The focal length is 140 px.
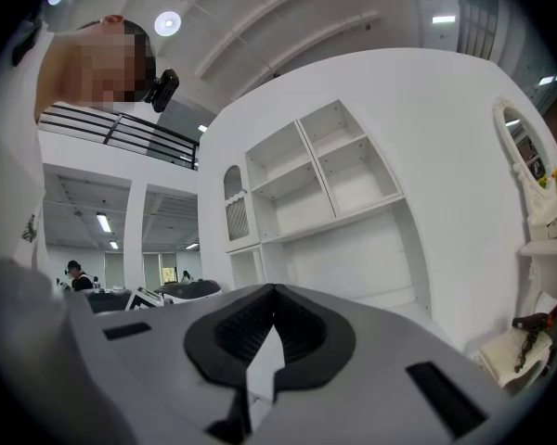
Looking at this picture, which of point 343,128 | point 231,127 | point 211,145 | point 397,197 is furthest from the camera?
point 211,145

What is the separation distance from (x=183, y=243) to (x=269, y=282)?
5.843m

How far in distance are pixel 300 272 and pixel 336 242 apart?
0.312 metres

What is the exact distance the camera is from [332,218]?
575mm

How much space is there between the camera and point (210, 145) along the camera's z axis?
1.969m

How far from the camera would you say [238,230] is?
2.755ft

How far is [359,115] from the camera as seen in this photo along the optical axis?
71.4 cm

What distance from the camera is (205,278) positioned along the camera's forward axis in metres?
1.678

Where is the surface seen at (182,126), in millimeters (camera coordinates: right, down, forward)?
(-3031, -3022, 3348)

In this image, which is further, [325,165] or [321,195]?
[321,195]

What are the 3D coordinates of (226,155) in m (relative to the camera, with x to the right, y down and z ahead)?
(-0.654, -0.839, 1.580)

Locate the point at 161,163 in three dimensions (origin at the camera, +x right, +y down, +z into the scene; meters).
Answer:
(-1.785, -0.887, 1.651)

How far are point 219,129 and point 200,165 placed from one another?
0.697 metres

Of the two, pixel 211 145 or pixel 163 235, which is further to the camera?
pixel 163 235

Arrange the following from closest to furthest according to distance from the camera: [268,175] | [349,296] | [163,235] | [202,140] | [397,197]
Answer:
[397,197]
[349,296]
[268,175]
[202,140]
[163,235]

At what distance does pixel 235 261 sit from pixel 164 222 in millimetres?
3413

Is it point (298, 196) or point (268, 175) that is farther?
point (268, 175)

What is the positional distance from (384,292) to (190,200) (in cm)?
296.4

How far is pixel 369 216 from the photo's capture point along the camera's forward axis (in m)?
0.673

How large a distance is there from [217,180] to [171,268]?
6326 mm

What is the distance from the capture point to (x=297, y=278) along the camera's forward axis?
3.001 feet

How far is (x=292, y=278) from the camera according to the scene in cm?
93.2

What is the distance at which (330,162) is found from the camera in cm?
68.8
